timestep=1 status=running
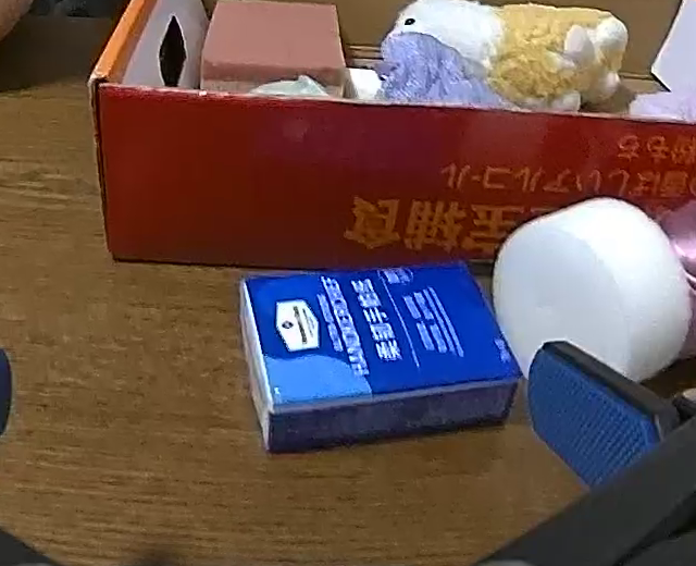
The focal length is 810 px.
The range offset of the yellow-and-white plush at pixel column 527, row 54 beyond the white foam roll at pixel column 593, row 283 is 17 centimetres.
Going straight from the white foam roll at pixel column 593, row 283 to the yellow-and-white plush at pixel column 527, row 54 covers 20 centimetres.
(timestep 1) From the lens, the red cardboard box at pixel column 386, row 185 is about 28 centimetres away.
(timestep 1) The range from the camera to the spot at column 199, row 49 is 42 centimetres.
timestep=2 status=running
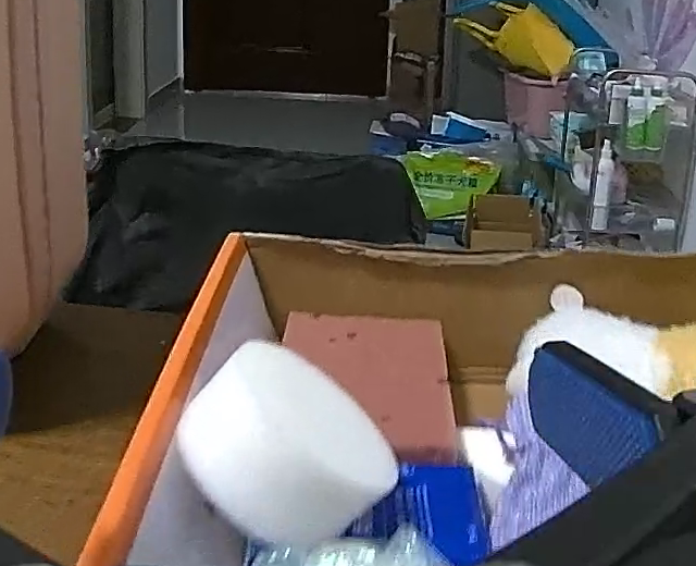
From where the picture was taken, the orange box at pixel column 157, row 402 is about 23 centimetres away.
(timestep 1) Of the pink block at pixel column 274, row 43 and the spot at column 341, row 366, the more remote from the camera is the pink block at pixel column 274, row 43.
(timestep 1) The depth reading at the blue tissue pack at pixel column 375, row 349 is 23 centimetres.
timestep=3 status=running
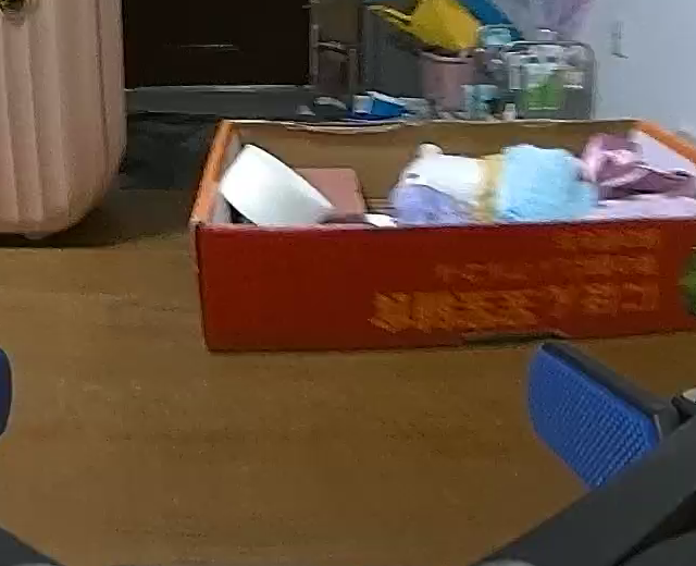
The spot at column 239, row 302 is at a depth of 40 centimetres.
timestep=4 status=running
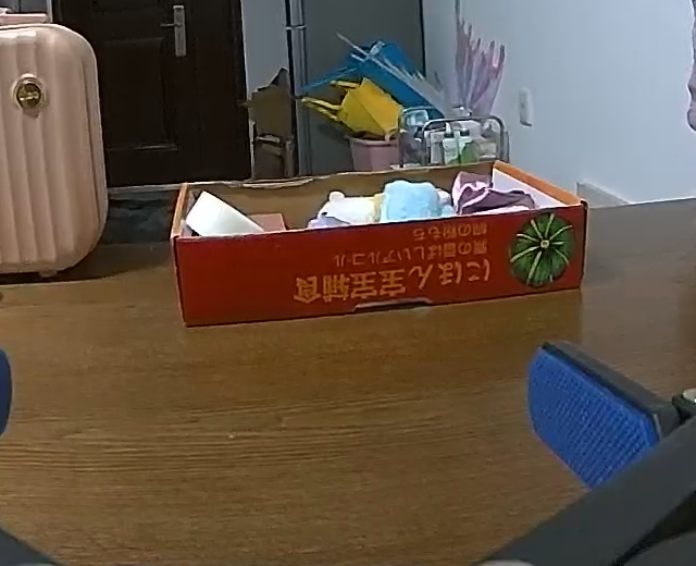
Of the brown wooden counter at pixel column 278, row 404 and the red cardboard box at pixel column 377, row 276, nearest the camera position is the brown wooden counter.
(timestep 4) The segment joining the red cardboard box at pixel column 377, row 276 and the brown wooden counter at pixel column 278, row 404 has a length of 17 centimetres.
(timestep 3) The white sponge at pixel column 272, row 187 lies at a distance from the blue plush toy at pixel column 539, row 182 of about 16 centimetres.
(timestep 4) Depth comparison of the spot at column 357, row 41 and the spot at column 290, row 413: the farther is the spot at column 357, row 41.
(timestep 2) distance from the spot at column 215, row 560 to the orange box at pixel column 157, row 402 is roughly 5 centimetres
